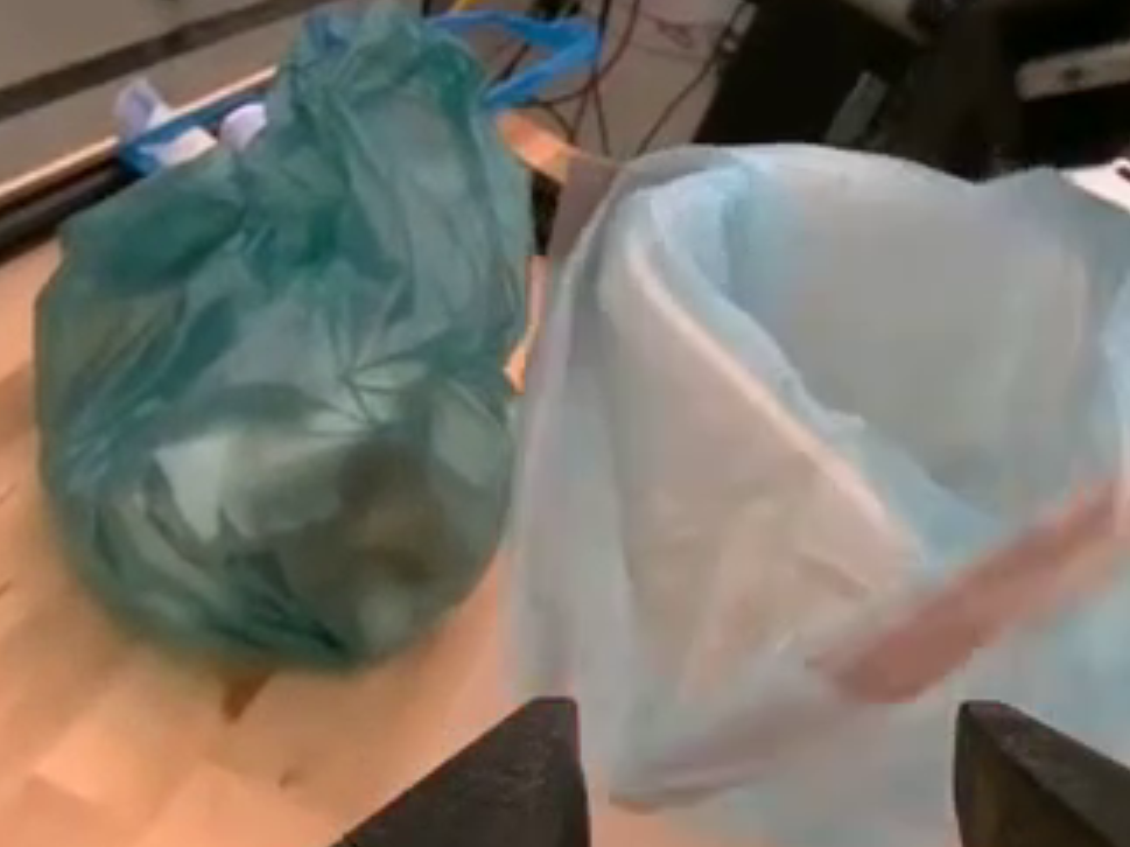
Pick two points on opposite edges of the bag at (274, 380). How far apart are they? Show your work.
Physical size ≈ 24.9 cm
Edge pixels: (250, 661), (305, 22)
Apparent size = √((305 − 250)² + (661 − 22)²) = 641 px
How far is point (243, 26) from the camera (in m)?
2.62
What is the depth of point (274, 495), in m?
0.37
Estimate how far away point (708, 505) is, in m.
0.19
